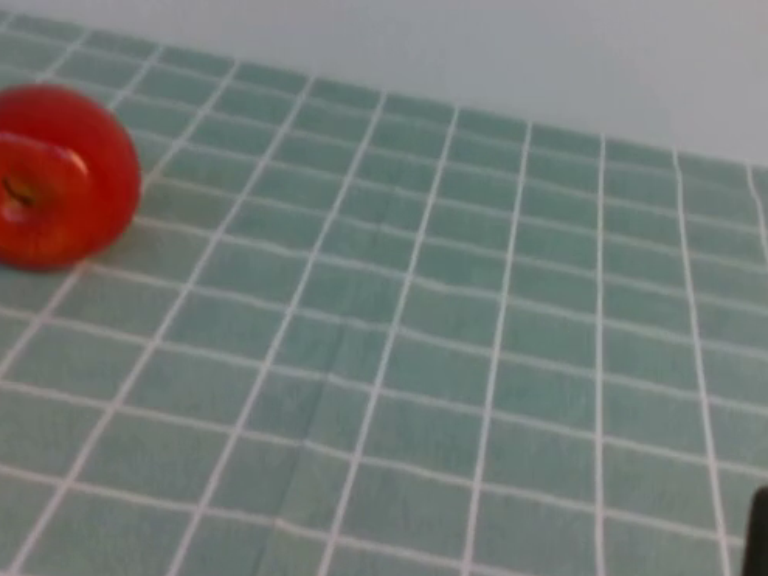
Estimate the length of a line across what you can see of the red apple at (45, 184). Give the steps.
Actual size ≈ 7.9 cm
Endpoints: (45, 84), (45, 270)
Apparent size = 270 - 84 = 186 px
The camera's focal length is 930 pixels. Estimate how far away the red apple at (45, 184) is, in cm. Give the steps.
Depth = focal length · actual size / apparent size = 930 · 7.9 / 186 = 39.5 cm
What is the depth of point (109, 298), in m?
0.419
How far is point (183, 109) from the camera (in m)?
0.558
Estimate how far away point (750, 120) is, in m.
0.605
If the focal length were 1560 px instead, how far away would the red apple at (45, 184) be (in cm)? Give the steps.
Depth = focal length · actual size / apparent size = 1560 · 7.9 / 186 = 66.3 cm
